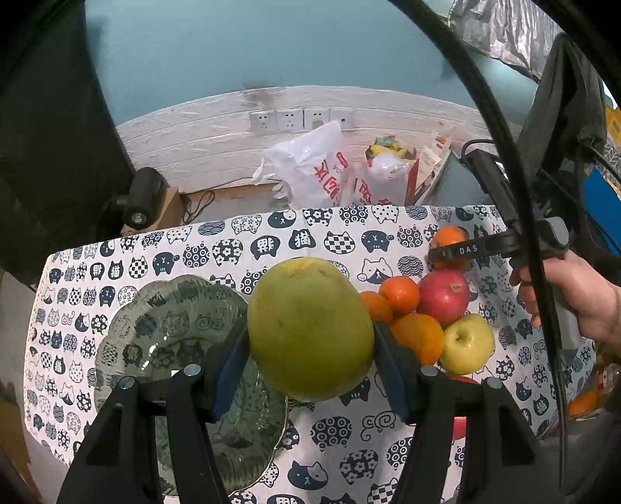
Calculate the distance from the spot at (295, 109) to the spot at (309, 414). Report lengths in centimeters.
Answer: 76.6cm
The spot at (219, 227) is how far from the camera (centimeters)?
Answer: 30.9cm
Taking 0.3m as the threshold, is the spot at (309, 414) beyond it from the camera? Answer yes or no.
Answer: No
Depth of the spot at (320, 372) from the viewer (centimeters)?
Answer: 8.6cm
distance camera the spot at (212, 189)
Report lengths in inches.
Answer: 33.7in
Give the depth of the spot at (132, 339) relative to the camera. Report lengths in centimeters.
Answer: 24.9cm
